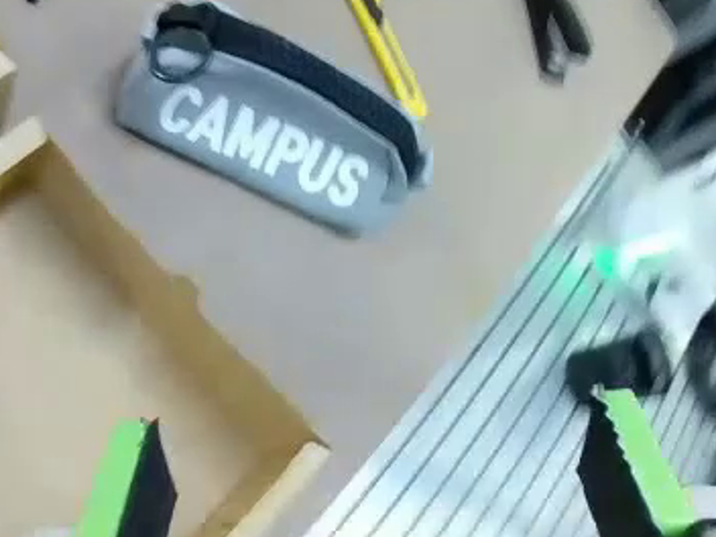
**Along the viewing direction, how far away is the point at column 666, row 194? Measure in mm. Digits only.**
888

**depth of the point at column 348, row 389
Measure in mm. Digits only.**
525

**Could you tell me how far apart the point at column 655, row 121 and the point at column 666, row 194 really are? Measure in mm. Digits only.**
1396

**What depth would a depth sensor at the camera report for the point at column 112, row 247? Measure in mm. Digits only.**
411

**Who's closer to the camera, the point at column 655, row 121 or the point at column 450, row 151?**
point at column 450, row 151

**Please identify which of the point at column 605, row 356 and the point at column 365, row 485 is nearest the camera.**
point at column 365, row 485

